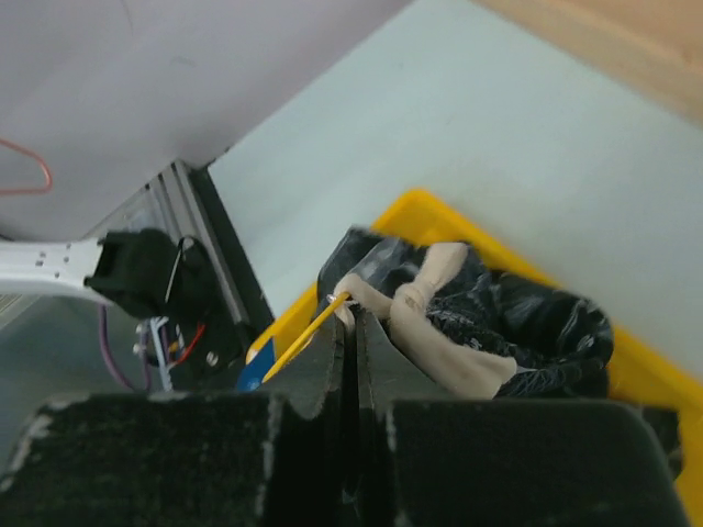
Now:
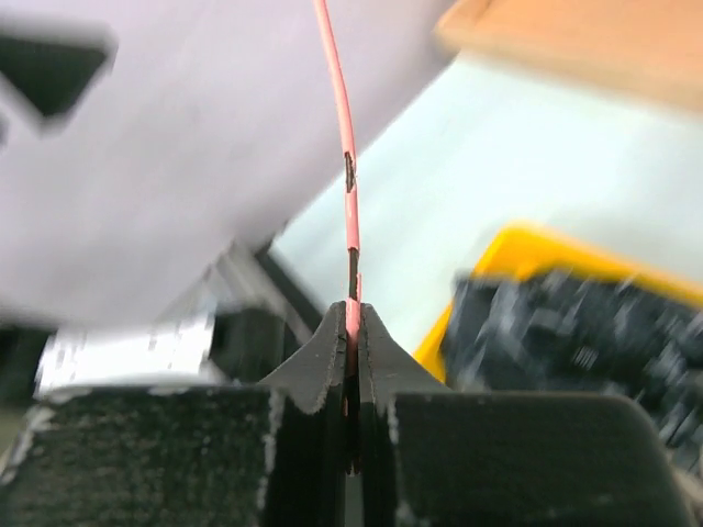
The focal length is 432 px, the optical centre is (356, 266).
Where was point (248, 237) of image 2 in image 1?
[189, 160]
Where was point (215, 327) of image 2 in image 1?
[104, 253]
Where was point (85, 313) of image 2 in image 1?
[12, 216]
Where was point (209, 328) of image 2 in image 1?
[96, 253]
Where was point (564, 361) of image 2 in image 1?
hidden
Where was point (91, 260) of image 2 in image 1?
[14, 164]
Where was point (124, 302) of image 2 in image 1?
[55, 210]
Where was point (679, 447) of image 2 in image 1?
hidden
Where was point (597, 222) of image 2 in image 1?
[511, 196]
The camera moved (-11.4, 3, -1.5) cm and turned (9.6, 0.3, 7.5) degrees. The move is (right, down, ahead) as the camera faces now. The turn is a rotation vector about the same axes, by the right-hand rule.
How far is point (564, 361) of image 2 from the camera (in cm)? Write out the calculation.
In image 1: hidden, so can't triangulate
Estimated depth ~ 38.0 cm
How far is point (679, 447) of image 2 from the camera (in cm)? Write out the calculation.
In image 1: hidden, so can't triangulate
Estimated depth ~ 30.2 cm
